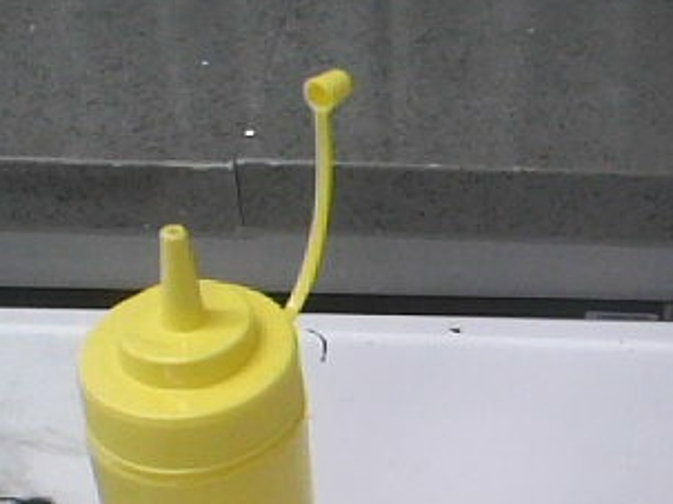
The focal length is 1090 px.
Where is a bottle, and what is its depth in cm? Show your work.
Position in the image: (189, 371)
Edge pixels: (85, 411), (304, 420)
Size in the image = sqrt((304 - 85)^2 + (420 - 411)^2) = 219 px
Actual size: about 5.9 cm
Distance from the camera = focal length * actual size / size in the image = 1090 * 5.9 / 219 = 29.4 cm
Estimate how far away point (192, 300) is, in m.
0.293
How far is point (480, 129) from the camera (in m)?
0.548
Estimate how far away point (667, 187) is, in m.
0.518
